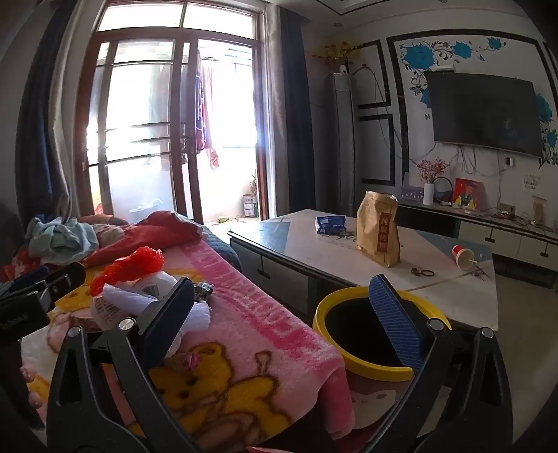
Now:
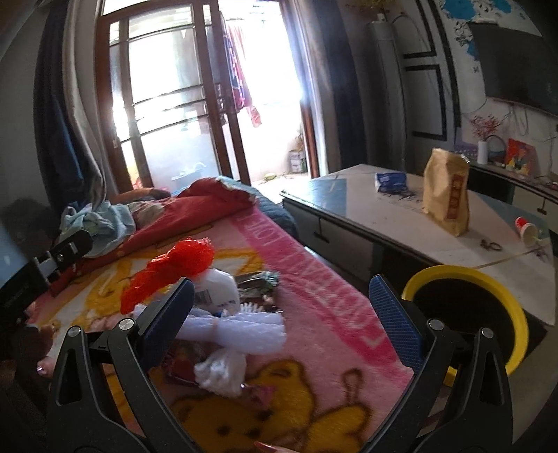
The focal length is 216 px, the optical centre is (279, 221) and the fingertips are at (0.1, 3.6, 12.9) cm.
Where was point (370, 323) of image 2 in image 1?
[281, 320]
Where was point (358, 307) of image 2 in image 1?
[273, 310]
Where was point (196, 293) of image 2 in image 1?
[148, 287]
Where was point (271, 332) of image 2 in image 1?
[198, 311]
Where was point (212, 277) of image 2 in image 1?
[161, 276]
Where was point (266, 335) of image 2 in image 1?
[195, 313]
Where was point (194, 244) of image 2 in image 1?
[149, 250]
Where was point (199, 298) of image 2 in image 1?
[150, 290]
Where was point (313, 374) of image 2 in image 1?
[232, 353]
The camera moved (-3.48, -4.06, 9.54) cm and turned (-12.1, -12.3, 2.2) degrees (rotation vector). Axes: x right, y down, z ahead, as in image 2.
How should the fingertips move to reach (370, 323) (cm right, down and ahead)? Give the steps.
In image 1: (281, 320)
Lens distortion: too large to triangulate
Estimated depth: about 22.4 cm
Right of the camera: about 11.1 cm
Down from the camera: about 12.3 cm
Offset = (right, down, depth) - fingertips = (11.1, 12.3, 22.4) - (0.1, 3.6, 12.9) = (11.0, 8.7, 9.5) cm
Between the fingers? no
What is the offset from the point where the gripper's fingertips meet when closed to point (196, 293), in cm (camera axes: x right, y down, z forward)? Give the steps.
In image 1: (148, 287)
Lens distortion: too large to triangulate
Estimated depth: about 22.8 cm
Right of the camera: about -9.7 cm
Down from the camera: about 8.4 cm
Offset = (right, down, depth) - fingertips = (-9.7, 8.4, 22.8) - (0.1, 3.6, 12.9) = (-9.8, 4.8, 9.9) cm
Between the fingers? no
